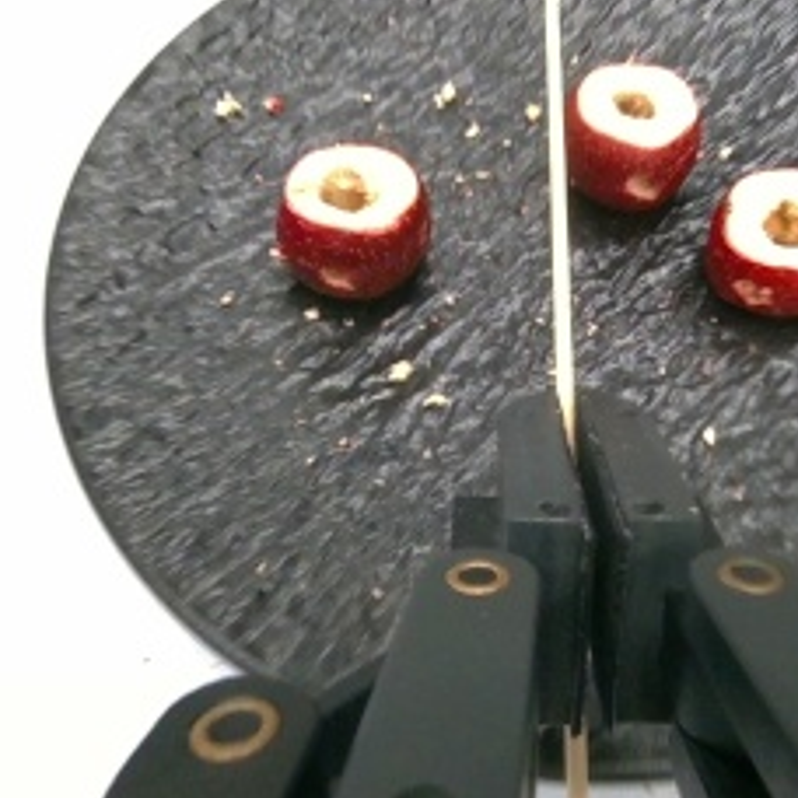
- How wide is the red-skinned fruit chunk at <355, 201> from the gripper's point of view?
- 29 millimetres
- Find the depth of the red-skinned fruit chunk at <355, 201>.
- 154 millimetres
